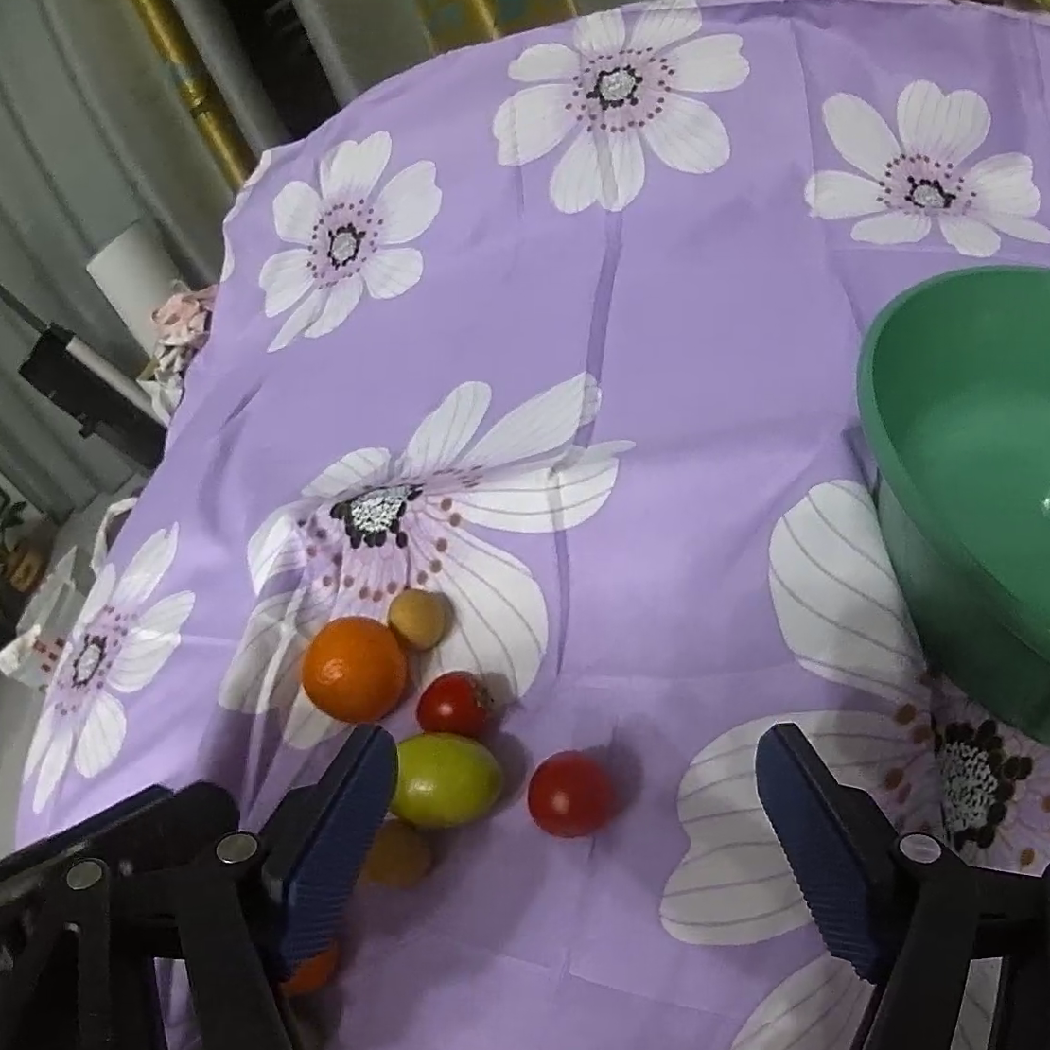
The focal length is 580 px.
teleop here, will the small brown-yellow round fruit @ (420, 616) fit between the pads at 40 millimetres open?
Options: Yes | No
Yes
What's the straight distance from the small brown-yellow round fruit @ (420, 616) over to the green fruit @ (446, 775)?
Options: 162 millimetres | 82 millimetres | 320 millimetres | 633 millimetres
82 millimetres
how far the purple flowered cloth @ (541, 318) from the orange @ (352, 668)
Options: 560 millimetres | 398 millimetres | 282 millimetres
282 millimetres
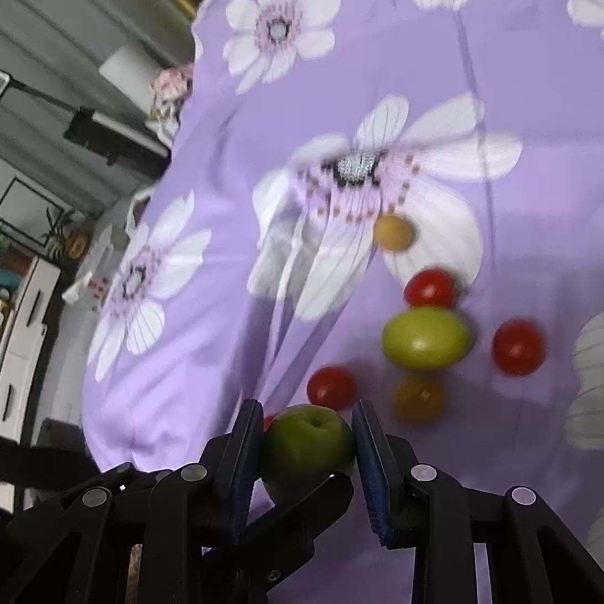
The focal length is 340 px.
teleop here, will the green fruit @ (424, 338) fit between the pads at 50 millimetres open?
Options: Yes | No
Yes
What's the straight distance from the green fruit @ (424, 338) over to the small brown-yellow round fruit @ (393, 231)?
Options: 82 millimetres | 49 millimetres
82 millimetres
